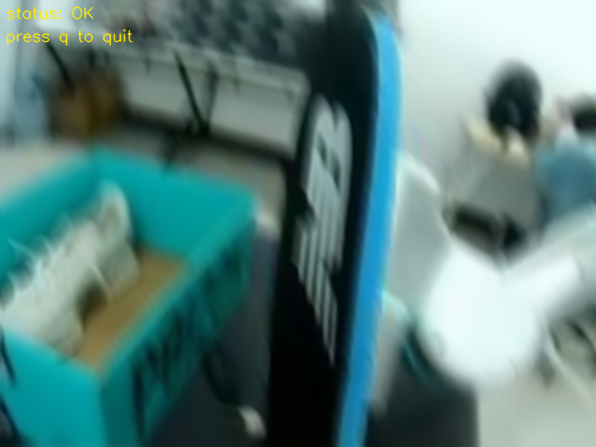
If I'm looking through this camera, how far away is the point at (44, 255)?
56.4 cm
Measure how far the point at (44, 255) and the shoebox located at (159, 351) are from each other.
23.5 cm
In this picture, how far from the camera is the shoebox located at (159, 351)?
45.6 cm
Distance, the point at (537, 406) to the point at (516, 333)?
176.0 cm
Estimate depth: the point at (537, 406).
174.2 cm
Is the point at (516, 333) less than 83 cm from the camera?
yes
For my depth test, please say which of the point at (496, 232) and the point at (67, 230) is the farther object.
the point at (496, 232)
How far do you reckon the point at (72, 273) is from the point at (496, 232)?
300.6 cm
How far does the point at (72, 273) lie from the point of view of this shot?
55.7 cm
